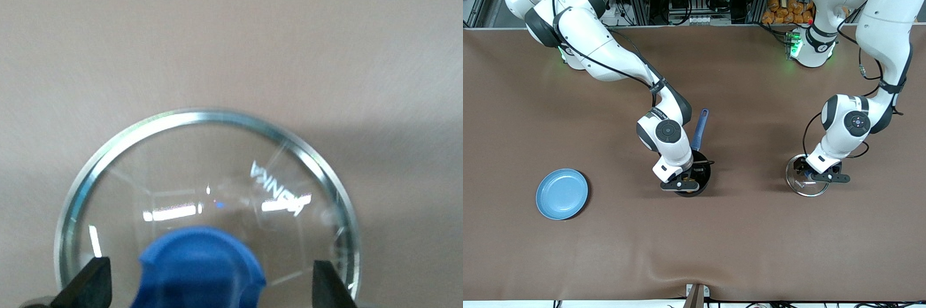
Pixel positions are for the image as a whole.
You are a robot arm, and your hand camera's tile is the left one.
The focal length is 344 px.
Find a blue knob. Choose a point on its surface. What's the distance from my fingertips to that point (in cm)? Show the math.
Where the fingertips would meet: at (212, 279), depth ≈ 16.4 cm
Blue knob: at (200, 292), depth ≈ 14.6 cm
Ahead = object depth − fingertip depth = 14.6 − 16.4 = -1.8 cm
Right of the fingertips ≈ -0.4 cm
Down from the fingertips ≈ -0.1 cm
Distance = √(ahead² + right² + down²) = √((-1.8)² + (-0.4)² + (-0.1)²) = 1.8 cm
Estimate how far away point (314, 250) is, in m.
0.199
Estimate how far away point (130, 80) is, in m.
0.198
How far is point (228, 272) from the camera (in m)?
0.145
